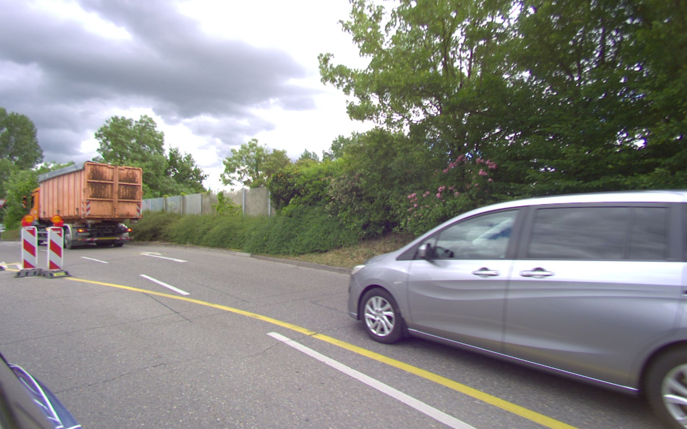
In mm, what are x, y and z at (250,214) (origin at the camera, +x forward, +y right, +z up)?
(16494, -4181, 13)

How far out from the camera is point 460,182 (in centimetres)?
980

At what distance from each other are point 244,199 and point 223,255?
370cm

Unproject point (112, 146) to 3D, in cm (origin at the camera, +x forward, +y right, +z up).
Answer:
(4168, -2647, 752)

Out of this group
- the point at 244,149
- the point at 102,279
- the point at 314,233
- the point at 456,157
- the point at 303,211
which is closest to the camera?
the point at 102,279

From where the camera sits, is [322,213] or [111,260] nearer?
[322,213]

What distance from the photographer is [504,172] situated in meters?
9.74

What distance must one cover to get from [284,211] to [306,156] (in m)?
27.3

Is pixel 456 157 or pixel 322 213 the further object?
pixel 322 213

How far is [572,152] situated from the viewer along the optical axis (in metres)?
6.82

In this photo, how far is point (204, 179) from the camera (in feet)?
169

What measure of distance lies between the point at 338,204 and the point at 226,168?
7.75 meters

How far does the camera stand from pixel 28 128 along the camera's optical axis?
76094mm

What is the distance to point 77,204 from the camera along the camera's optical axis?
16.3m

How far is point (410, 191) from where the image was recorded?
9.85 meters

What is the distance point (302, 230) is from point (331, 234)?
104 centimetres

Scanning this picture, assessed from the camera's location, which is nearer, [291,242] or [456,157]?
[456,157]

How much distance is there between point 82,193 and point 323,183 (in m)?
11.2

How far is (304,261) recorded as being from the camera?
11171mm

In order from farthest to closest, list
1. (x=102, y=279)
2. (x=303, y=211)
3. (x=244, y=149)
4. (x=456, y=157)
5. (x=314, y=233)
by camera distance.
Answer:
(x=244, y=149) > (x=303, y=211) > (x=314, y=233) > (x=456, y=157) > (x=102, y=279)

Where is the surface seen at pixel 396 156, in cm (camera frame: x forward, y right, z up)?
(1088, 156, 167)

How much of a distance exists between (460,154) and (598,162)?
3.66 meters

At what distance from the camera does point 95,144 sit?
45568mm
